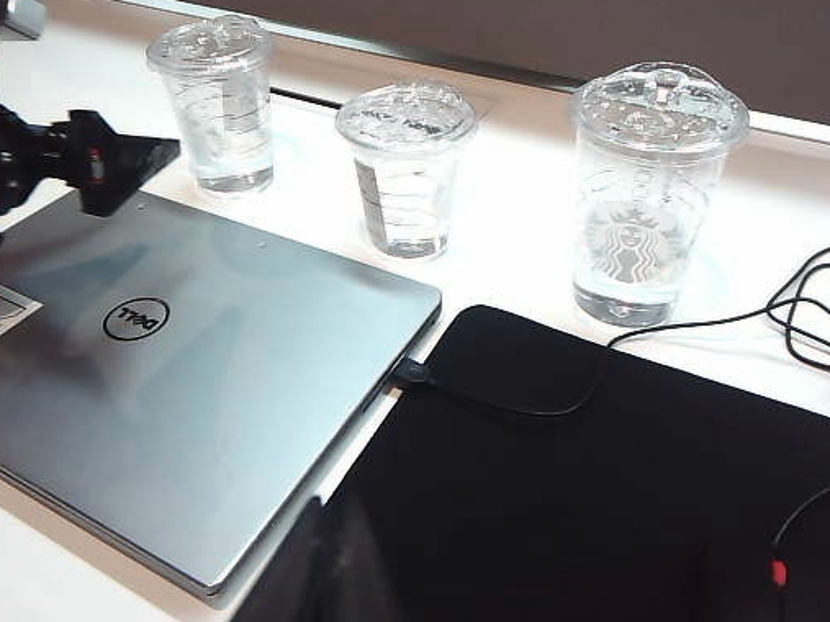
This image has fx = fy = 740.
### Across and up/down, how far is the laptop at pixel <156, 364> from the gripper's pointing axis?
left: 14.4 cm and down: 21.0 cm

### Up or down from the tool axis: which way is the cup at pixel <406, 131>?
down

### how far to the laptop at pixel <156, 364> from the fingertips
37.1 cm

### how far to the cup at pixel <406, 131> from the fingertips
40.4 cm

